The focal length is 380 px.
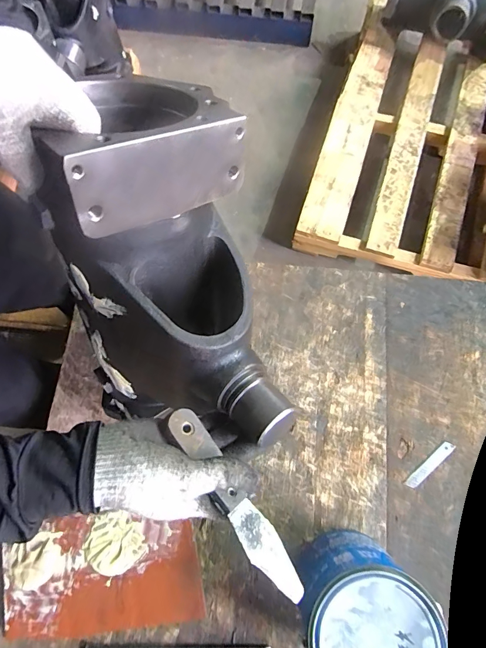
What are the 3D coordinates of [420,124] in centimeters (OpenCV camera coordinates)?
(57.3, -64.5, 121.6)

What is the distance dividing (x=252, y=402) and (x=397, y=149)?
1183 millimetres

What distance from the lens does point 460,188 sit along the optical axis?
115.6cm

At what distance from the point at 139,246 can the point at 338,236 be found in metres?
0.92

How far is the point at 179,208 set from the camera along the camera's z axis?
329 millimetres

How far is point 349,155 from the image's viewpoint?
121.9 cm

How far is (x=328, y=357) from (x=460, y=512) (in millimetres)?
313

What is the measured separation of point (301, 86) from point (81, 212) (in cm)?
145.2

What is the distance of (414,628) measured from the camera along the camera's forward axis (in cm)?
42.7

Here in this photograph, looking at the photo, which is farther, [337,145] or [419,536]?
[337,145]

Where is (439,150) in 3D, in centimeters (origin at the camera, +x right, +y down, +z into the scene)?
(67.2, -59.4, 129.0)

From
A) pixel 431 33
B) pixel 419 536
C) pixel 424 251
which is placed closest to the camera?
pixel 419 536

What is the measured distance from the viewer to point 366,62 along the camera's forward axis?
1.29 meters

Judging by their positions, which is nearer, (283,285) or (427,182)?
(283,285)

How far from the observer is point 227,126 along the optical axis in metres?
0.31

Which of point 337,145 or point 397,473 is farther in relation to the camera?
point 337,145

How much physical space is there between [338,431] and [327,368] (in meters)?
0.11

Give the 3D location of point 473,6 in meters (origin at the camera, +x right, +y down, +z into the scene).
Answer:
(0.682, -0.939, 1.113)

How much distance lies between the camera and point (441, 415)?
0.63m

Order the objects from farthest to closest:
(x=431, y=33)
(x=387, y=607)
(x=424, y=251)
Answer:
(x=431, y=33), (x=424, y=251), (x=387, y=607)

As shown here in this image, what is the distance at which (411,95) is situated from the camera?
1.28 metres

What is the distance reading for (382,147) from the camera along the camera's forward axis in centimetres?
135.2

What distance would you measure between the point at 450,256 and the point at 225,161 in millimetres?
1002
